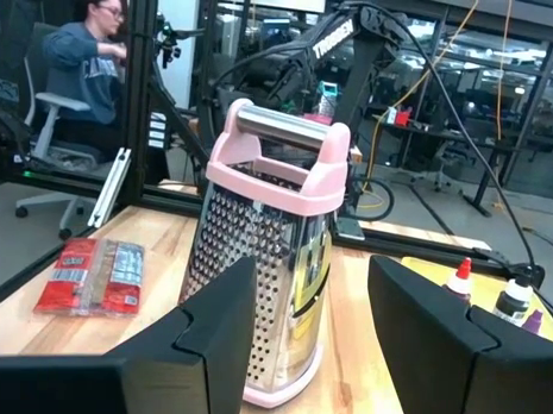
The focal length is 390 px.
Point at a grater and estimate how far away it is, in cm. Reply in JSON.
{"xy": [271, 200], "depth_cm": 30.3}
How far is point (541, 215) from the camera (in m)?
4.62
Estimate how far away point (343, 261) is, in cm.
67.5
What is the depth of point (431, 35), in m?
4.33
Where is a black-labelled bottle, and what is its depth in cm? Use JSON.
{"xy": [513, 303], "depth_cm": 47.3}
